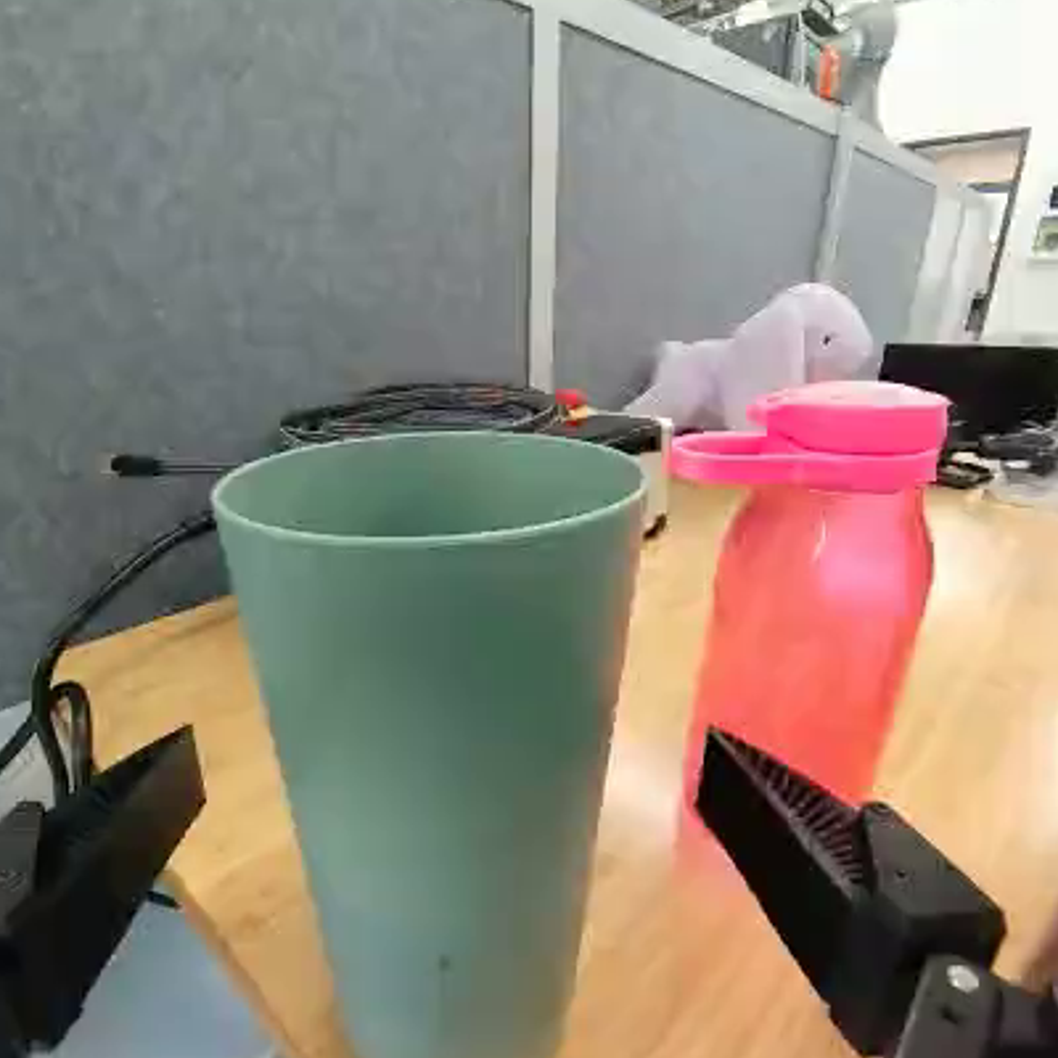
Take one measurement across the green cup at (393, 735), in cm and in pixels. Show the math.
Real size ≈ 16.0 cm
Endpoints: (349, 1037), (439, 433)
Size in pixels = sqrt((439 - 349)^2 + (1037 - 433)^2) = 611 px
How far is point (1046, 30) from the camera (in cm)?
393.0
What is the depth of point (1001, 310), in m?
4.872
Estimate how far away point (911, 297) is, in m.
1.636
